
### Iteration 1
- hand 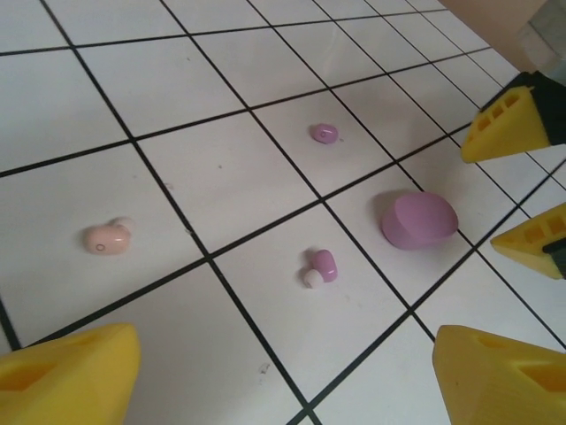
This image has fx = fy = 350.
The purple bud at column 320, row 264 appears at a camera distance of 9 inches.

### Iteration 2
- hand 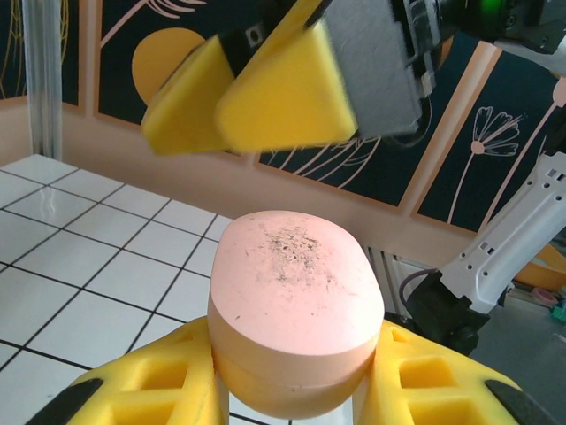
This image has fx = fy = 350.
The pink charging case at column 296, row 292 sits 3 inches from the camera.
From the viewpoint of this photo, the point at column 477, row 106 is 25 inches away.

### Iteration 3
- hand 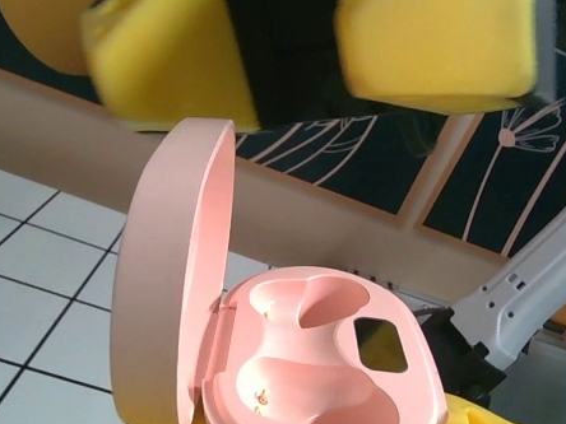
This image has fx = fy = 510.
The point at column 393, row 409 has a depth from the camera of 3 inches.

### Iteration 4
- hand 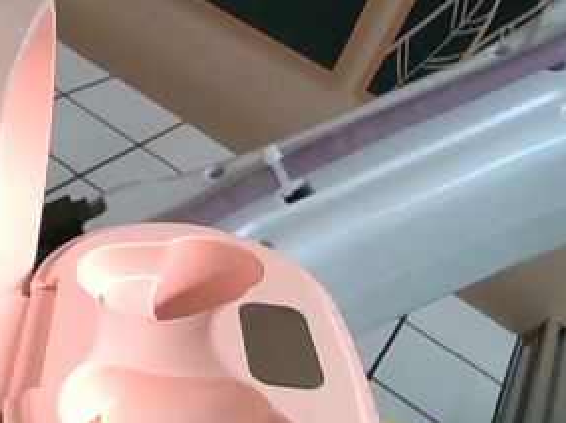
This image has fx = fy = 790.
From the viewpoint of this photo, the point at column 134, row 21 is 36 inches away.
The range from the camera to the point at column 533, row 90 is 9 inches.
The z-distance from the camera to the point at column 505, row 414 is 27 inches.
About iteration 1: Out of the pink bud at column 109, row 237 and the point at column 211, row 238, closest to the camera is the pink bud at column 109, row 237.

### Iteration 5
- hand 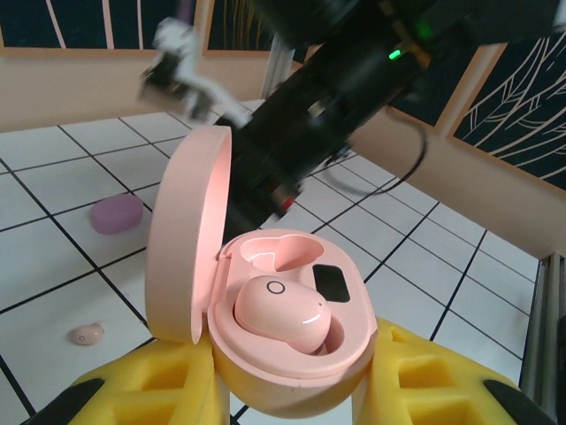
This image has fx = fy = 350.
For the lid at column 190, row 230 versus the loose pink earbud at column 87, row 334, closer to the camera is the lid.
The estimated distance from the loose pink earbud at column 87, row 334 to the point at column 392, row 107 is 28 inches.
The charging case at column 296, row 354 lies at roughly 3 inches from the camera.
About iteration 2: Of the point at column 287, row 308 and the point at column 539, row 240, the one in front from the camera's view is the point at column 287, row 308.
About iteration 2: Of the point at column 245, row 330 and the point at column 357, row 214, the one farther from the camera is the point at column 357, row 214.
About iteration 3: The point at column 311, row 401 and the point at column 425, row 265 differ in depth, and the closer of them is the point at column 311, row 401.
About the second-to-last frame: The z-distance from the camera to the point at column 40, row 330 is 3 inches.
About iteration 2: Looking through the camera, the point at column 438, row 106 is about 25 inches away.
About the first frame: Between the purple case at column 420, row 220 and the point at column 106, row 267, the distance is 8 inches.
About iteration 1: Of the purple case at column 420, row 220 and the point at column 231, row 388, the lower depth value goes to the point at column 231, row 388.
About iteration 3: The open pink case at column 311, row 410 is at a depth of 3 inches.
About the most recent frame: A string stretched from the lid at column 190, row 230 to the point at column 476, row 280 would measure 22 inches.
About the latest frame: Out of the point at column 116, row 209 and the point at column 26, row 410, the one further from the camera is the point at column 116, row 209.
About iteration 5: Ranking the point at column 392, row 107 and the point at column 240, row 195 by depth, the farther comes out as the point at column 392, row 107.
